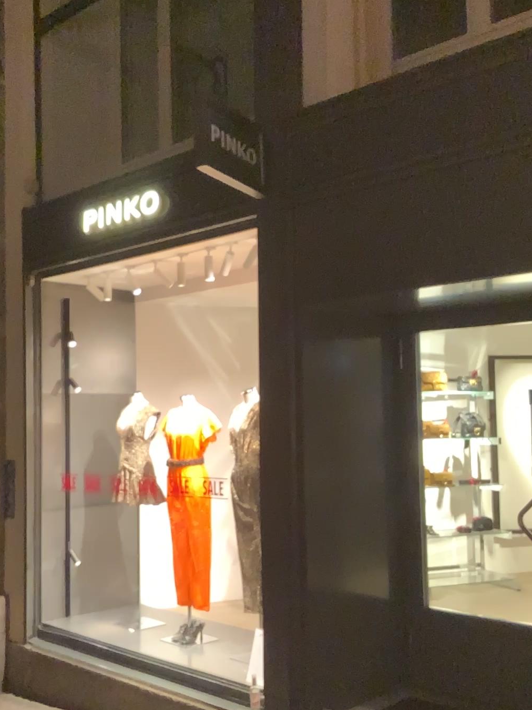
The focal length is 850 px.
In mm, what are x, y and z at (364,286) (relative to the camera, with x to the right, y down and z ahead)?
(497, -346, 4307)

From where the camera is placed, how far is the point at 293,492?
177 inches

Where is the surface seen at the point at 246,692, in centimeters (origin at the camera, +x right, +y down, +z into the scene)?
(-11, 192, 478)

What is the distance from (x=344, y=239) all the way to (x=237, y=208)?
29.0 inches

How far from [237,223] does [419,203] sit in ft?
3.72

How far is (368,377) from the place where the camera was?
4925 mm

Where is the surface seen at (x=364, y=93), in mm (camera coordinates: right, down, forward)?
(493, -1314, 4285)

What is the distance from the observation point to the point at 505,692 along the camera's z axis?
4.61 metres

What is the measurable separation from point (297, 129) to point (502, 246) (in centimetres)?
140

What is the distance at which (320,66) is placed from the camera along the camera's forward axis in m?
4.76

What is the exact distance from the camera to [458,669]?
4809 millimetres

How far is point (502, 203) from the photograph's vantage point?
3.77 m

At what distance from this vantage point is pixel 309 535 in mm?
4492

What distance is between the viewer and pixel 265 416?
4.57m

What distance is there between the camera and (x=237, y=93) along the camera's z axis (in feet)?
16.1
